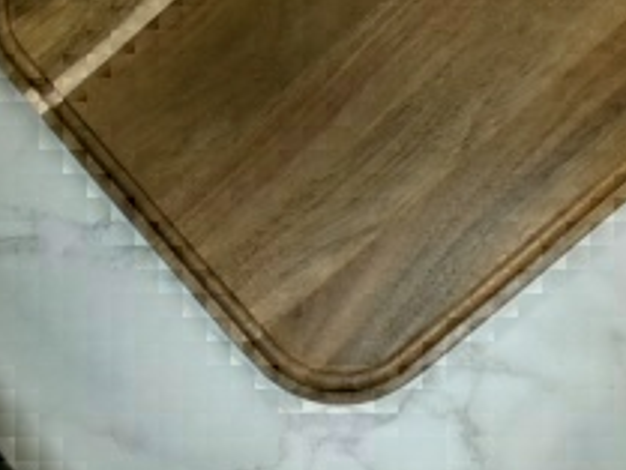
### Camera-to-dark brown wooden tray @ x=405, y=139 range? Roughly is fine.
452 mm

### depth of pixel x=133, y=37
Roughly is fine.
465 mm

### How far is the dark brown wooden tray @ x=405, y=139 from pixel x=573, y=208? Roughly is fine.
87 mm

